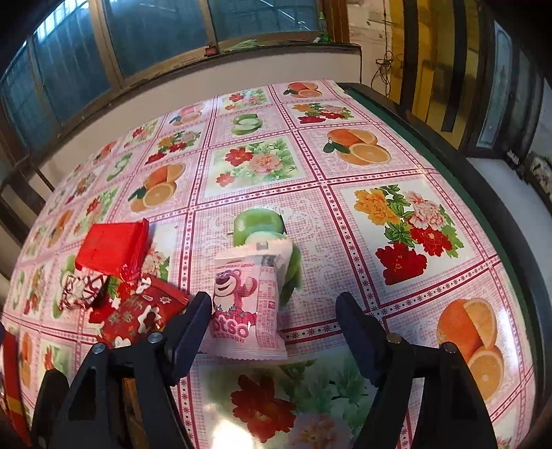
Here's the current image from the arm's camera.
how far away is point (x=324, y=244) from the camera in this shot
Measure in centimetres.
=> 14.5
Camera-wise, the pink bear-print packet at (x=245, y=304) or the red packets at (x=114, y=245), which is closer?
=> pink bear-print packet
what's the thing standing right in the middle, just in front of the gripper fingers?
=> small packet with a pink cartoon bear
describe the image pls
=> A dark gripper reaches over a patterned table towards a small packet, with some red wrapped items off to the left.
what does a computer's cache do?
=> It keeps recently or often used data close by so it can be fetched faster.
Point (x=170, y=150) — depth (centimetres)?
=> 27.0
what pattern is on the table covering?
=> It has flowers and fruit printed on a pale background.
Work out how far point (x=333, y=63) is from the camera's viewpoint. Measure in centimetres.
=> 81.4
